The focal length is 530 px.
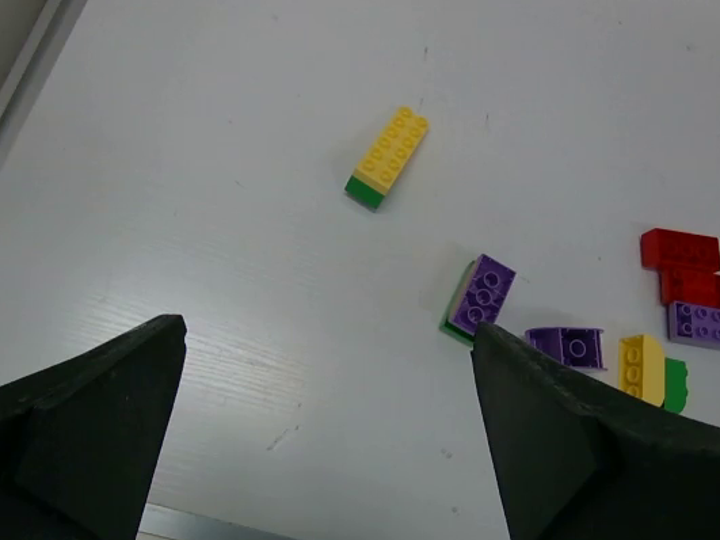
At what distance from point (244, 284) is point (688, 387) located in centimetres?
38.7

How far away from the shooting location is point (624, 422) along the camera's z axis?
7.8 centimetres

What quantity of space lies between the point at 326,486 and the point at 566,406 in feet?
1.09

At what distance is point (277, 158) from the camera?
44.5 centimetres

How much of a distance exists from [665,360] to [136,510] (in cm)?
43.0

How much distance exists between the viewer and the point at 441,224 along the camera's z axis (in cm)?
45.8

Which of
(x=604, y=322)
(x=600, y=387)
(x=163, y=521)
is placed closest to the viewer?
(x=600, y=387)

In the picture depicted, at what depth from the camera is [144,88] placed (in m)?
0.44

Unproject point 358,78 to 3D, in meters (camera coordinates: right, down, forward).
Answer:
(-0.001, -0.173, 0.481)

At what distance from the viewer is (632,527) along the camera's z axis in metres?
0.07

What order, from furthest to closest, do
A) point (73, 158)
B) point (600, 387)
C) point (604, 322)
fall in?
1. point (604, 322)
2. point (73, 158)
3. point (600, 387)

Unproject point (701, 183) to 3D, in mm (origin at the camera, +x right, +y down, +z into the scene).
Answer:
(333, -84, 523)

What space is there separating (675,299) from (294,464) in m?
0.35

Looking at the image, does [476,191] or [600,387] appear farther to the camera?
[476,191]

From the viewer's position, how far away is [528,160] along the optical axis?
0.49 m

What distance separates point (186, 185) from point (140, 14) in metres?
0.17

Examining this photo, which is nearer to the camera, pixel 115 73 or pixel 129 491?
pixel 129 491

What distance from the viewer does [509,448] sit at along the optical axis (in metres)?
0.12

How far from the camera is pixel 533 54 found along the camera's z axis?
52.6 centimetres

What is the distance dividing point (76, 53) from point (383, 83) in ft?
0.86

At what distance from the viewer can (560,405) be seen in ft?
0.29

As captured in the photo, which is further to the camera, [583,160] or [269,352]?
[583,160]

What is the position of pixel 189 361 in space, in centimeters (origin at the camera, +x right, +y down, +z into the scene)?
(-12.6, 6.8, 38.9)
